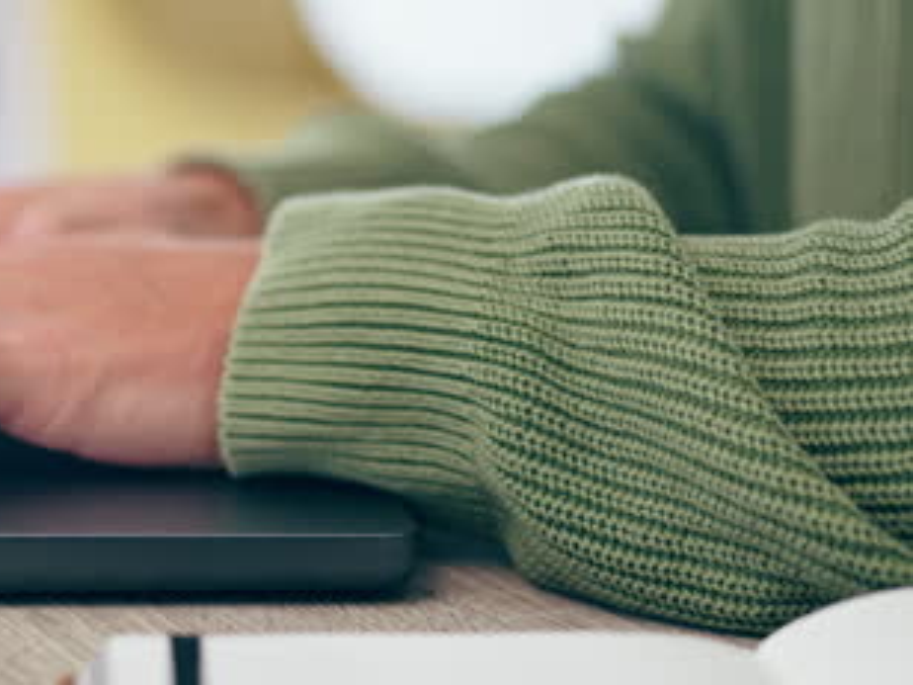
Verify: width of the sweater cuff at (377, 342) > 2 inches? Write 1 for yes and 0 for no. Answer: 1
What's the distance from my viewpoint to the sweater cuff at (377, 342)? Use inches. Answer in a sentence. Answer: The depth is 23.0 inches.
